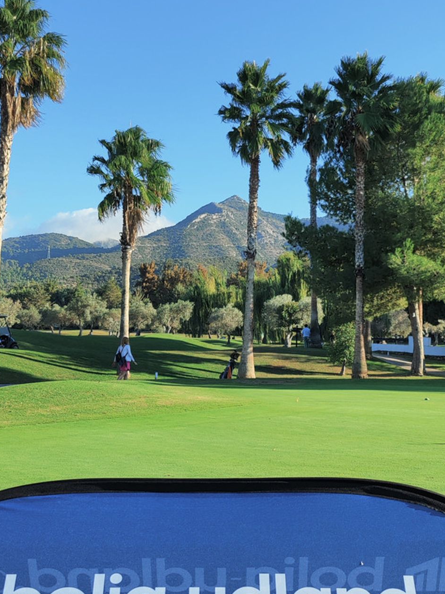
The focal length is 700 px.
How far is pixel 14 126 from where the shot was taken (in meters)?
28.2

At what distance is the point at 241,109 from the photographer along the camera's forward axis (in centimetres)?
3512

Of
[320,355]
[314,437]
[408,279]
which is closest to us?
[314,437]

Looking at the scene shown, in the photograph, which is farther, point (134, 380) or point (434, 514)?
point (134, 380)

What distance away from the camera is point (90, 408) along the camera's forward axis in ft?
60.1

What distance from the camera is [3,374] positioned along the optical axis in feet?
102

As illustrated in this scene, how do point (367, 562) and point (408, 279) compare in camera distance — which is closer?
point (367, 562)

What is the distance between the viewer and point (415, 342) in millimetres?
40810

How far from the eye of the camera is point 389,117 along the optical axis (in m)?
35.2

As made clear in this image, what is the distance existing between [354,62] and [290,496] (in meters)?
34.6

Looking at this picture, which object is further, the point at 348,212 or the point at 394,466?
the point at 348,212

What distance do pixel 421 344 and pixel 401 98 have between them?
45.5 ft

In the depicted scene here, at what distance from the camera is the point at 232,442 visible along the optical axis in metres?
12.1

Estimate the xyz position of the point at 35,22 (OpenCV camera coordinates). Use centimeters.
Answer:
(-742, -1090, 2793)

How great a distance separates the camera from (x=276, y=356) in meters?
44.8

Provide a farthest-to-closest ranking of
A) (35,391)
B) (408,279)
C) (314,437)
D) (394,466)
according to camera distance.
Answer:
(408,279) → (35,391) → (314,437) → (394,466)

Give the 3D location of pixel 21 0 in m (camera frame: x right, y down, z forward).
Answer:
(-7.90, -11.67, 27.74)

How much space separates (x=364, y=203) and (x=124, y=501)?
3672cm

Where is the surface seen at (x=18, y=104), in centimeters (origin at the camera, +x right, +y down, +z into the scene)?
(-812, -768, 2809)

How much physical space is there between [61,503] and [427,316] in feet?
211

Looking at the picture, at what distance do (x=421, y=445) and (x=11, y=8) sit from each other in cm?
2410

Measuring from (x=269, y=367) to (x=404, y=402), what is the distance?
1920 cm

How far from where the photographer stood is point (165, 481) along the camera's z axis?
275 cm
